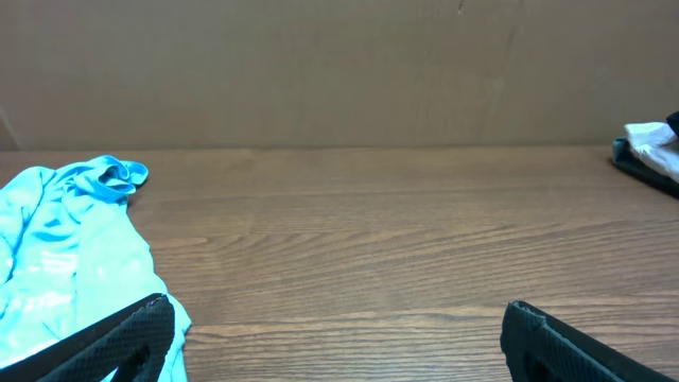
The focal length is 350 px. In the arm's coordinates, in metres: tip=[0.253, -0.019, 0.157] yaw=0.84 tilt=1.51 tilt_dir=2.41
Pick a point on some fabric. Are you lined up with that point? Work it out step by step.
Fabric: at (76, 261)
Where the gripper would land, going straight down: below the picture
Gap right in the picture ≈ -0.252 m
Gap up in the picture ≈ 0.190 m
Picture right, in the arm's axes = (cos(yaw), sin(yaw)) = (cos(0.84), sin(0.84)) = (0.667, 0.745)
Picture up, in the arm's axes = (-sin(yaw), cos(yaw)) = (-0.745, 0.667)
Move = gap right × picture right + gap up × picture up = -0.252 × (0.667, 0.745) + 0.190 × (-0.745, 0.667) = (-0.310, -0.061) m
Target = tip + move = (0.253, -0.019) + (-0.310, -0.061) = (-0.057, -0.080) m
Distance to move = √((-0.310)² + (-0.061)²) = 0.316 m
Lined up (within 0.02 m)? 0.316 ≥ 0.02, so no
